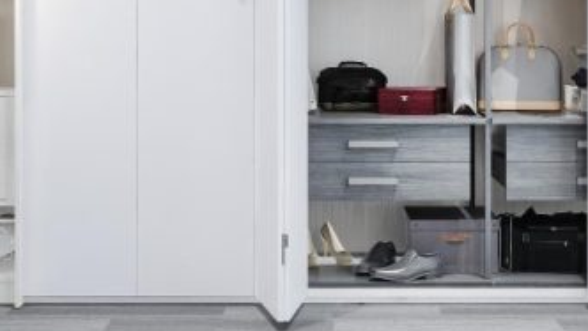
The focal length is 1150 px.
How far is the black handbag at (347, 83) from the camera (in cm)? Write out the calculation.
Edge pixels: (315, 83), (387, 83)
Real size ≈ 27.7 cm
Size in the image = 387 - 315 = 72 px
Distance = focal length × real size / size in the image = 1150 × 27.7 / 72 = 442.4 cm
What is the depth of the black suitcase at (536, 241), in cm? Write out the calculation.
Edge pixels: (498, 241), (586, 241)
Real size ≈ 32.3 cm
Size in the image = 586 - 498 = 88 px
Distance = focal length × real size / size in the image = 1150 × 32.3 / 88 = 422.1 cm
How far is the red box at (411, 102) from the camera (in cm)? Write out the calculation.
Edge pixels: (377, 100), (446, 101)
Real size ≈ 25.8 cm
Size in the image = √((446 - 377)² + (101 - 100)²) = 69 px
Distance = focal length × real size / size in the image = 1150 × 25.8 / 69 = 430.0 cm
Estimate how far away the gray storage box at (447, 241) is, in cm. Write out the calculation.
Edge pixels: (404, 240), (496, 240)
Real size ≈ 34.3 cm
Size in the image = 496 - 404 = 92 px
Distance = focal length × real size / size in the image = 1150 × 34.3 / 92 = 428.8 cm
